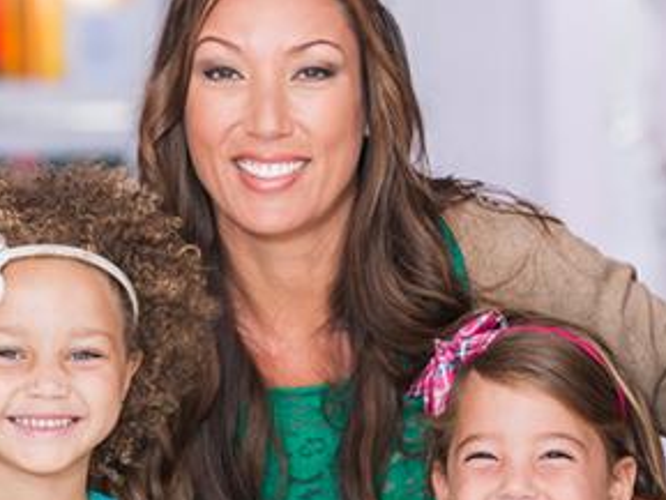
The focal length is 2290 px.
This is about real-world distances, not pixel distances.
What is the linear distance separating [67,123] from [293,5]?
16.2ft

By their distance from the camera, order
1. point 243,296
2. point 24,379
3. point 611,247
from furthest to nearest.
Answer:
point 611,247, point 243,296, point 24,379

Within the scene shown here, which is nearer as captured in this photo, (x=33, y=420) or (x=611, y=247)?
(x=33, y=420)

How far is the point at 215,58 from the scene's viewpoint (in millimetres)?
2834

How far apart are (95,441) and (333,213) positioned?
1.83ft

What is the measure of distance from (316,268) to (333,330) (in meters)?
0.09

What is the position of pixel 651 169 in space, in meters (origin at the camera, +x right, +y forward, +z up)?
(0.78, 5.68, 0.20)

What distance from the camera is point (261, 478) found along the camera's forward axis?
9.24 ft

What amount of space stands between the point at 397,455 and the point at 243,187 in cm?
38

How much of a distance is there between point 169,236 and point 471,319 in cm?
37

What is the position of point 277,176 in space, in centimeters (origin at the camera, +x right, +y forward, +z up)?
(-7, 281, 9)

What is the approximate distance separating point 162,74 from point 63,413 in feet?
1.94

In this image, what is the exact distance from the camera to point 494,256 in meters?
2.91

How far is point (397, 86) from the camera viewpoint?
2880mm

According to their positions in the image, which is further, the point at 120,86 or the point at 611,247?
the point at 120,86

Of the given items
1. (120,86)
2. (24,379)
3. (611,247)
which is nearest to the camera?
(24,379)

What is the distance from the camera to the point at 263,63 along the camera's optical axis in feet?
9.24

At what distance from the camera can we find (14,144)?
7.68 m

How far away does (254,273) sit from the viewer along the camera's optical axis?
293cm

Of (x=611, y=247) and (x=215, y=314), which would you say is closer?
(x=215, y=314)

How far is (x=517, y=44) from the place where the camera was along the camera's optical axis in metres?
7.14

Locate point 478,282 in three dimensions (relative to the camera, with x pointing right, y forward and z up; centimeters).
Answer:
(18, 291, -4)

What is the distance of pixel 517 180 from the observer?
715cm
